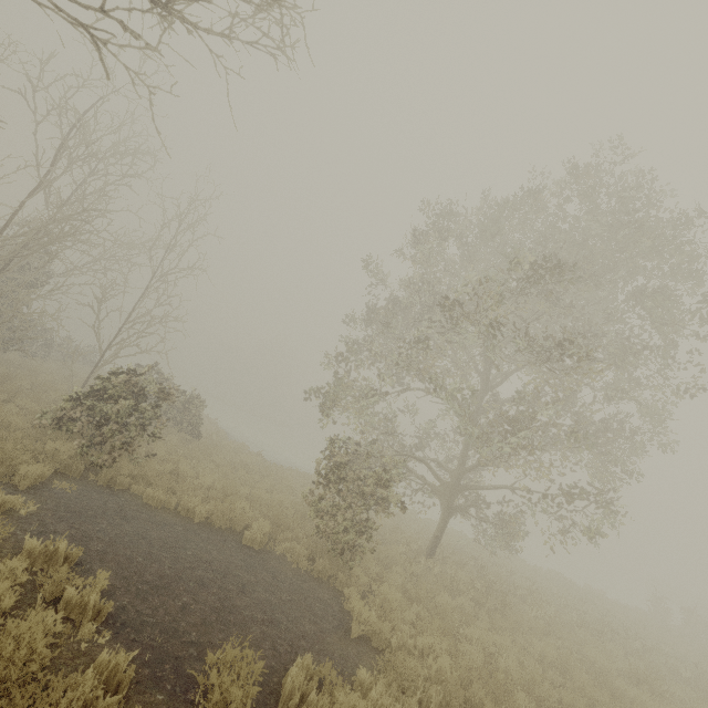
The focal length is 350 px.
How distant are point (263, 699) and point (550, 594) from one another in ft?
50.8

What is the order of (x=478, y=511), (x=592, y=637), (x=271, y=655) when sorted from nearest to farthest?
(x=271, y=655)
(x=592, y=637)
(x=478, y=511)

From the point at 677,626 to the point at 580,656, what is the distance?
17.6 m

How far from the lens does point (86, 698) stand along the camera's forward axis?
3314 mm

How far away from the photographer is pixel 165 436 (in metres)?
14.9

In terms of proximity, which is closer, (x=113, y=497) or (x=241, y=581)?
(x=241, y=581)

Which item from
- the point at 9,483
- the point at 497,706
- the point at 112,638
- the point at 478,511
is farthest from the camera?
the point at 478,511

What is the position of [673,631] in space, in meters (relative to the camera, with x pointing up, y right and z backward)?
(-14.53, 16.74, -18.56)

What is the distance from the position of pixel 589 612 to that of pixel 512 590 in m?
3.86

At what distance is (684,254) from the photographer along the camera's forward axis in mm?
10383

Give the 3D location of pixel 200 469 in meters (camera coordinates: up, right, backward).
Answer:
(-4.05, -5.37, -12.41)

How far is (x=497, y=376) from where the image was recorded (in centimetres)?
1438

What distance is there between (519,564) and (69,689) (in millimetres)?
20920

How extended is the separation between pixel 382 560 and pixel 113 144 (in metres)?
16.8

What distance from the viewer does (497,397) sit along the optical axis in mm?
14328

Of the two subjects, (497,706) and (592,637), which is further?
(592,637)

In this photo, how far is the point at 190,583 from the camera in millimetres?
6199

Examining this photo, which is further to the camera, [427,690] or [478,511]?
[478,511]

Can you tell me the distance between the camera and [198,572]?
6645 millimetres

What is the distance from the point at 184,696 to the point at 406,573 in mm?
7380

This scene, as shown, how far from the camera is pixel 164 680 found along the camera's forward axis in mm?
4113

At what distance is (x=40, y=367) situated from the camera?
1791cm

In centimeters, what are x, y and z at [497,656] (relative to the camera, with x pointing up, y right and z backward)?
(-658, 311, -770)
